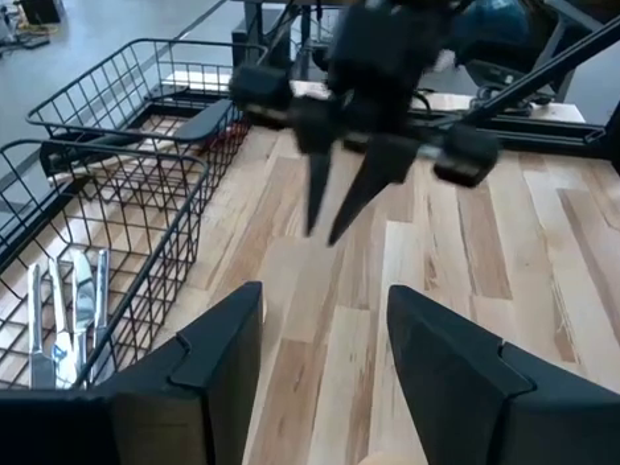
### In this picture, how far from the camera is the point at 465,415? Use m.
Estimated at 0.068 m.

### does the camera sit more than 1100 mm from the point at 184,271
no

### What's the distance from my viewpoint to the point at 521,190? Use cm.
59.1 cm, roughly.

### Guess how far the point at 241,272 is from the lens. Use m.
Roughly 0.463 m from the viewpoint.

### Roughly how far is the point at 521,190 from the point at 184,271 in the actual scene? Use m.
Just about 0.452 m.

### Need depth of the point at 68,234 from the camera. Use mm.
That's 499 mm.

